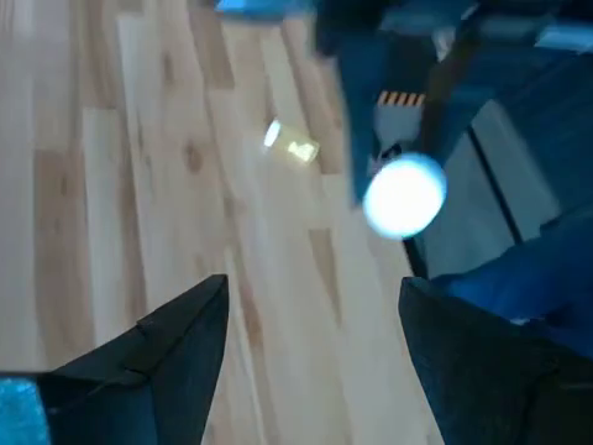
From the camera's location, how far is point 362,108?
161 millimetres

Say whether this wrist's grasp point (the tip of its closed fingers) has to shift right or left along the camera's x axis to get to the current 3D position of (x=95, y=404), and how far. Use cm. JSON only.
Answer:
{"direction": "left", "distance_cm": 2.9}

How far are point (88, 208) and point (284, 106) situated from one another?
27.3cm

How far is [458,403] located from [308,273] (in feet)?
1.19

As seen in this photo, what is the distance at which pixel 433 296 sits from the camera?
9.2 cm

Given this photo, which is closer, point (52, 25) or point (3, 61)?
point (3, 61)

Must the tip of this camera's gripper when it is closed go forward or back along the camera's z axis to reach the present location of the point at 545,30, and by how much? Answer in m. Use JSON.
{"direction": "forward", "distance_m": 0.053}

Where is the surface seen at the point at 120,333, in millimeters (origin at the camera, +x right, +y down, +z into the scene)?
(-151, 95, 337)

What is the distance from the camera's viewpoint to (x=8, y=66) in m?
0.39

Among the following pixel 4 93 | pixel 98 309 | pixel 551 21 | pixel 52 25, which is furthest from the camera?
pixel 52 25

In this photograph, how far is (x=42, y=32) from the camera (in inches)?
16.34

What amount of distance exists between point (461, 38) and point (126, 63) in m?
0.39

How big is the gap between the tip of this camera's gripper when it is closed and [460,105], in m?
0.11

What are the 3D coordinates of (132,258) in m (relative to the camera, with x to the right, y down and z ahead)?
(-0.152, 0.034, 0.365)

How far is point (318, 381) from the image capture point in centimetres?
39.7

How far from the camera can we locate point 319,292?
0.44m

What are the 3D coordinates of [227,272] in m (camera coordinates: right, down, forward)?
(-0.069, 0.050, 0.401)

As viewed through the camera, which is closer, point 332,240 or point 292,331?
point 292,331

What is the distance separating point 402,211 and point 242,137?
34.5 centimetres

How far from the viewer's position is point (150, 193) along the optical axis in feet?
1.30

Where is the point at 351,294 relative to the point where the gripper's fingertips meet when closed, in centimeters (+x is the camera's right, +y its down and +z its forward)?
(5.5, 6.2, 34.4)

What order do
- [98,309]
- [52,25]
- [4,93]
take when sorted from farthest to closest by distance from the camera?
[52,25]
[4,93]
[98,309]

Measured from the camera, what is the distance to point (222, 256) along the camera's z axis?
40.5 centimetres

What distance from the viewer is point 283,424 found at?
36.7cm

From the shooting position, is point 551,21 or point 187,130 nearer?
point 551,21

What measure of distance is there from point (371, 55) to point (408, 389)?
38.7 centimetres

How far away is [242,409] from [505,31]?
34.0 cm
